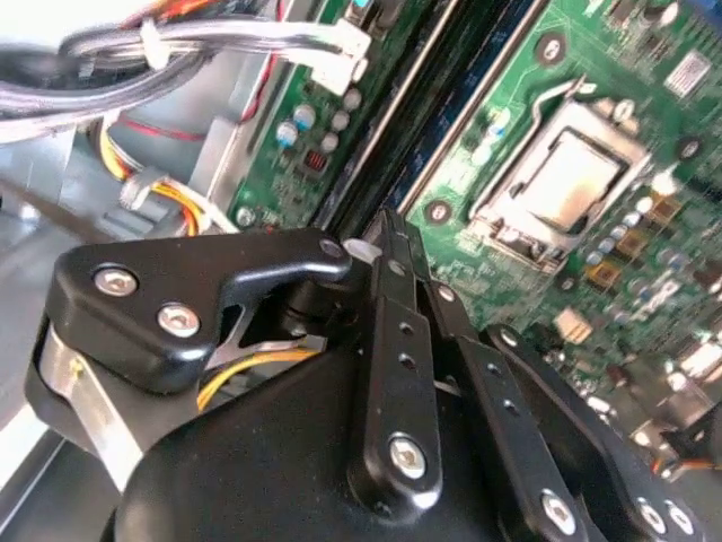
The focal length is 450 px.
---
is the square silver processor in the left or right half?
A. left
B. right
B. right
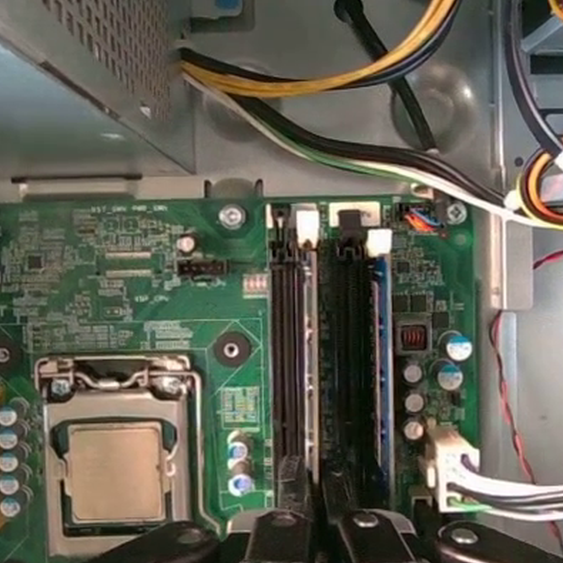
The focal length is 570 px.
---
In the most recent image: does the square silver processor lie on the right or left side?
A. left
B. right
A. left
